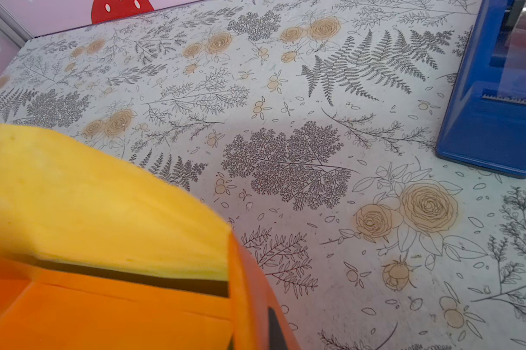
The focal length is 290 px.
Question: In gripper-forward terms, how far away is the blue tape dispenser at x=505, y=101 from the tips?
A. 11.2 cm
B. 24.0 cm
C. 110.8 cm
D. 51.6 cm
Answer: A

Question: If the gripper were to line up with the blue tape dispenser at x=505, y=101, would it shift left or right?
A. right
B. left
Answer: A

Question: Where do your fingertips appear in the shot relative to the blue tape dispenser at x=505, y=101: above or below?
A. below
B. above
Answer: A

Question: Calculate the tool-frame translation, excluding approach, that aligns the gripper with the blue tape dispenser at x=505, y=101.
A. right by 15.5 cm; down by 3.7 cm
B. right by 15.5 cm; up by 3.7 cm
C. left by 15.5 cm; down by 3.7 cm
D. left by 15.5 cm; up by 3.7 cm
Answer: B

